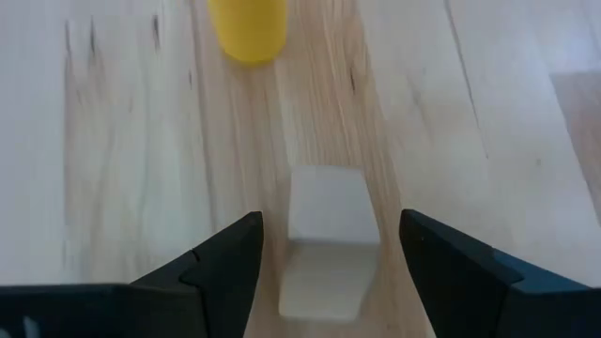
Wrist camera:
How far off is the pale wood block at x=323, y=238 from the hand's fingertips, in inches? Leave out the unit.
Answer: 0.3
